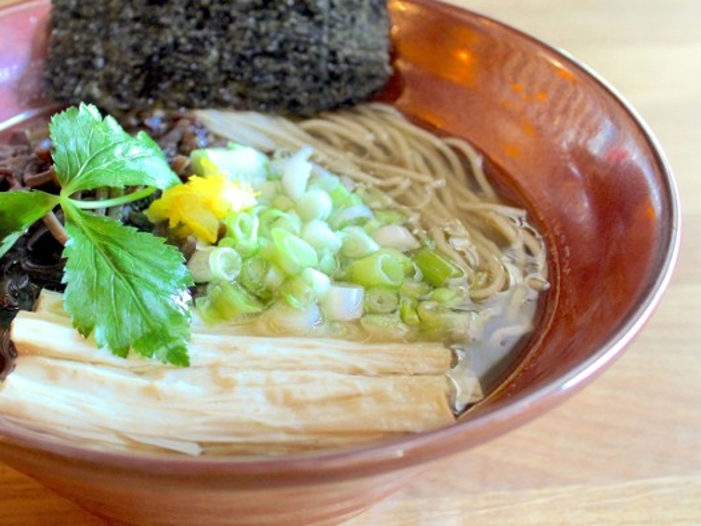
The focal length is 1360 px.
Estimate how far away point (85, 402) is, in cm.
29.0
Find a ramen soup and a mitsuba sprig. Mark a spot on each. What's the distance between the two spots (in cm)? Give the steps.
Ramen soup: pixel (217, 278), depth ~ 32.4 cm
Mitsuba sprig: pixel (93, 243), depth ~ 29.9 cm
Difference in the image plane ~ 2.9 cm
Depth difference = 32.4 - 29.9 = 2.5 cm
Total distance = sqrt(difference in the image plane**2 + depth difference**2) = sqrt(2.9**2 + 2.5**2) = 3.8 cm
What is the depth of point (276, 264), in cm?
32.8
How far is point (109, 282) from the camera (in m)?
0.294
